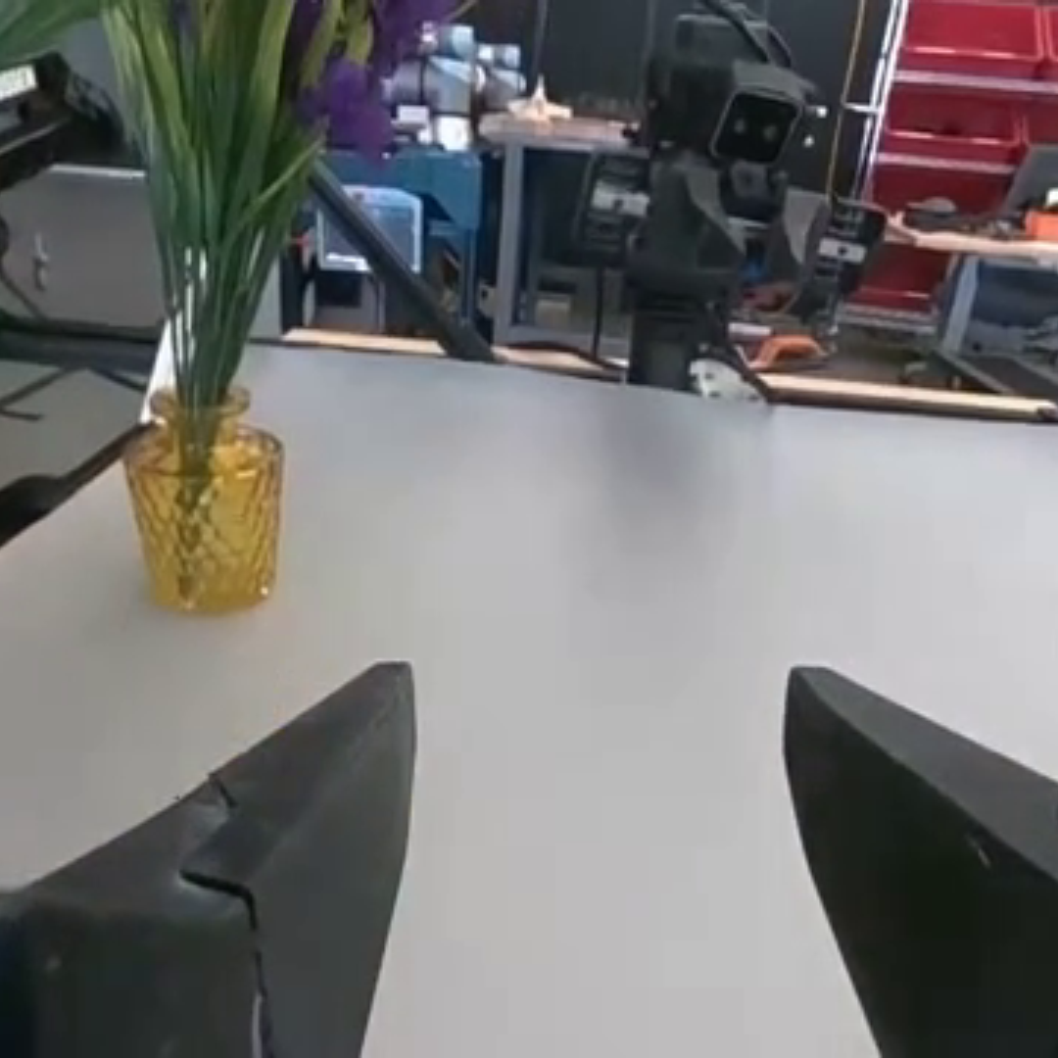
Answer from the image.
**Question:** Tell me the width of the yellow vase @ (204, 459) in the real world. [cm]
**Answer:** 6.6

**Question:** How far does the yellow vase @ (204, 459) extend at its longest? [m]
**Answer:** 0.096

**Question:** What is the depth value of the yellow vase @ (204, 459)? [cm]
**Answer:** 43.4

